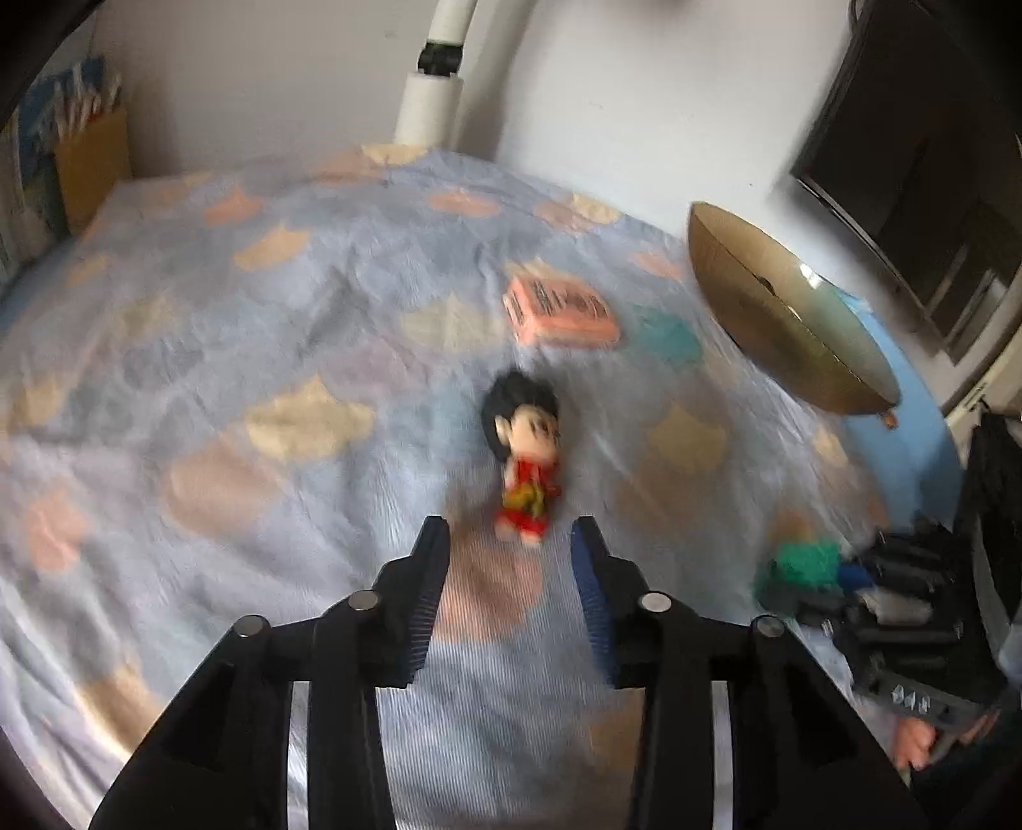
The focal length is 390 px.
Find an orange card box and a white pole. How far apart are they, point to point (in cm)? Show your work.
Orange card box: at (562, 309), depth ≈ 20.1 cm
White pole: at (435, 96), depth ≈ 20.8 cm
Offset across the image ≈ 19.8 cm
Depth offset = 20.8 - 20.1 = 0.7 cm
Straight-line distance = √(offset across the image² + depth offset²) = √(19.8² + 0.7²) = 19.8 cm
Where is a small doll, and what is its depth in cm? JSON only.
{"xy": [524, 460], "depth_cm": 13.7}
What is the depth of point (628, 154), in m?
0.33
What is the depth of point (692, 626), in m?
0.06
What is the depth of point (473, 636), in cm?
11.5
